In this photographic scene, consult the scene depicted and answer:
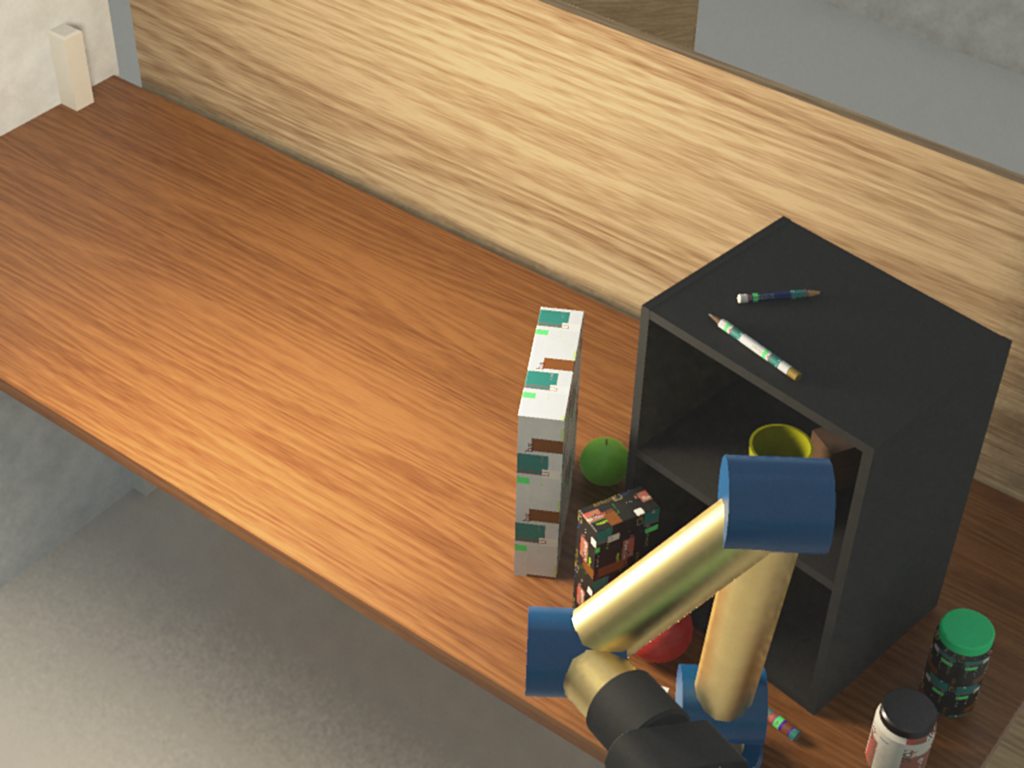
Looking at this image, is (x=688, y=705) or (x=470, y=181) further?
(x=470, y=181)

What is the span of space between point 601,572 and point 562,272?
2.568 feet

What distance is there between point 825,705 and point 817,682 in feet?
0.198

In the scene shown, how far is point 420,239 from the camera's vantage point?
8.545 ft

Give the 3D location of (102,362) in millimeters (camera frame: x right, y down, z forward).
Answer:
(-587, -31, 2367)

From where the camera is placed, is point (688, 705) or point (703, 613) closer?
point (688, 705)

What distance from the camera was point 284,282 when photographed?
2.515 metres

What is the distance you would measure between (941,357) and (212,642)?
1.862 meters

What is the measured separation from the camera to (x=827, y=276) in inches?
72.79

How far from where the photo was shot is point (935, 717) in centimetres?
180.4

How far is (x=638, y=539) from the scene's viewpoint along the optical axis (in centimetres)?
194.5

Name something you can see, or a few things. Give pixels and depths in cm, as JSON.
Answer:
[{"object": "jar", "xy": [902, 730], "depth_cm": 179.2}, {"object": "pen", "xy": [757, 348], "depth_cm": 173.9}]

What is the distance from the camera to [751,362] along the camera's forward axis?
1734 millimetres

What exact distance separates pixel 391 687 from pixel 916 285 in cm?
139.3

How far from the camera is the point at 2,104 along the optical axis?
277.8 cm

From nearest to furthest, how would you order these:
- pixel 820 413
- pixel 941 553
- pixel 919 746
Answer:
1. pixel 820 413
2. pixel 919 746
3. pixel 941 553

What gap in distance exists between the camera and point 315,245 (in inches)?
101.86

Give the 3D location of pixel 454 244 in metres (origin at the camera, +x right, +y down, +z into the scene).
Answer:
(-0.090, -0.219, 2.596)
